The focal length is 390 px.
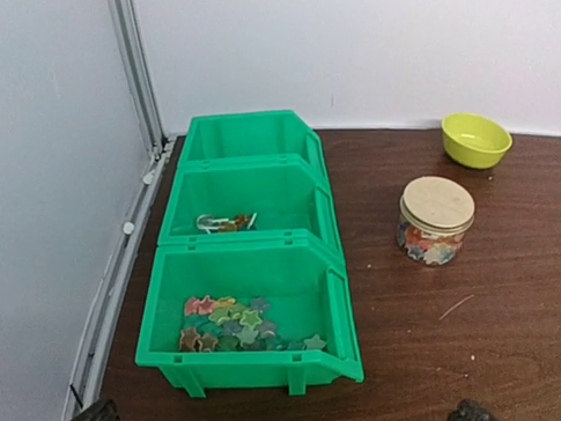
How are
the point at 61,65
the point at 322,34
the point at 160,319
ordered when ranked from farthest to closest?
the point at 322,34 > the point at 61,65 > the point at 160,319

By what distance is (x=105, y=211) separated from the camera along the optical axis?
0.50 meters

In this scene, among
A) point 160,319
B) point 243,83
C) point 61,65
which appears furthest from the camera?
point 243,83

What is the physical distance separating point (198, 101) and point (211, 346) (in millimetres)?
431

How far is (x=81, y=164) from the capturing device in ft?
1.43

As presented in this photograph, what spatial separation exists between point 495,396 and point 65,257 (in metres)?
0.47

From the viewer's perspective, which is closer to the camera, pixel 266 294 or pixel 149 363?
pixel 149 363

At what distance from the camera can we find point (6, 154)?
0.29 meters

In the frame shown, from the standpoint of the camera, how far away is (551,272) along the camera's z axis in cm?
39.8

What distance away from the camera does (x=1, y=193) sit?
28.8cm

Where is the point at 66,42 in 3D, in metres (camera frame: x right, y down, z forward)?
(-0.250, -0.199, 0.381)

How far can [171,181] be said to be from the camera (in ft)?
1.89

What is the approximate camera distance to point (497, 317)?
1.187 feet

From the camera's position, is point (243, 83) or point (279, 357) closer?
point (279, 357)

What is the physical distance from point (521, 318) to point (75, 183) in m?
0.53

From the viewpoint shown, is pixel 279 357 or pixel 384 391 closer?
pixel 279 357

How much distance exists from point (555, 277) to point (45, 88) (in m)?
0.62

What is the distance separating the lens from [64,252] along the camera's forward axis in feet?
1.28

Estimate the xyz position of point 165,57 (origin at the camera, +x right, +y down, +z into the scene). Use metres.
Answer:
(-0.185, -0.249, 0.581)

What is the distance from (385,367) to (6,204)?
383 mm

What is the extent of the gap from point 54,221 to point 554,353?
0.56m

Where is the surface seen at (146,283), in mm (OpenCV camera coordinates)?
(-155, 84, 425)

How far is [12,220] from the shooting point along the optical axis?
302 mm
